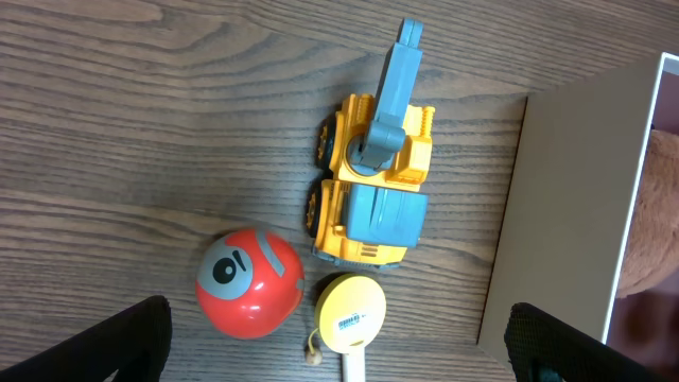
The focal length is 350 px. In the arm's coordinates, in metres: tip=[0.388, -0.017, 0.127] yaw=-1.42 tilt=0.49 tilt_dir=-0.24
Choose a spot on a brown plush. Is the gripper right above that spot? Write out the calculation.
Brown plush: pixel (651, 255)
Going straight down, the gripper lands at: (299, 240)
Offset right in the picture ≈ 0.180 m
Offset up in the picture ≈ 0.001 m
Picture right, in the arm's axes = (cos(yaw), sin(yaw)) = (cos(-1.42), sin(-1.42)) = (0.150, -0.989)
Picture up, in the arm's axes = (-sin(yaw), cos(yaw)) = (0.989, 0.150)
Move = offset right × picture right + offset up × picture up = 0.180 × (0.150, -0.989) + 0.001 × (0.989, 0.150) = (0.028, -0.178) m
Target = tip + move = (0.388, -0.017) + (0.028, -0.178) = (0.416, -0.195) m
Distance to move = √(0.028² + (-0.178)²) = 0.180 m
Lined up (within 0.02 m)? 0.180 ≥ 0.02, so no
